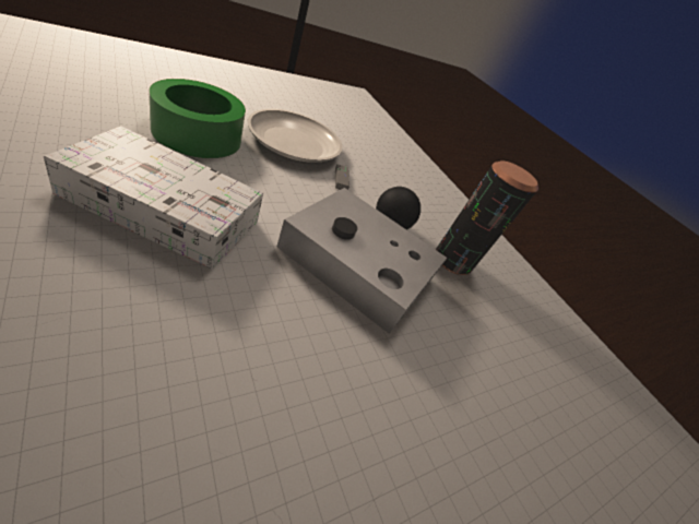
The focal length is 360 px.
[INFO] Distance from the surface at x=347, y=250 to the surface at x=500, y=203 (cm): 16.7
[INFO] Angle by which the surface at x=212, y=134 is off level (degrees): 90
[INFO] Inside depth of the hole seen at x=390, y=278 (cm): 1.1
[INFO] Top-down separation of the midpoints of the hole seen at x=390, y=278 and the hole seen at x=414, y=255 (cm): 5.4
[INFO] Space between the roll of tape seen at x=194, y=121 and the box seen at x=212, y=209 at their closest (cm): 5.3
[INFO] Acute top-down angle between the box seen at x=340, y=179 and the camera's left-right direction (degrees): 88
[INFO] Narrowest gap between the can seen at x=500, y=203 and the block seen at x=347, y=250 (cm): 3.3
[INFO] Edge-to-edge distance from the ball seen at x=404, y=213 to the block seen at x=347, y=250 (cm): 1.5
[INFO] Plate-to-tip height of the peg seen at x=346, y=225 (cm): 0.8
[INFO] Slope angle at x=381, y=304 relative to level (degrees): 90
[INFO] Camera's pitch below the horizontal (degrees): 40
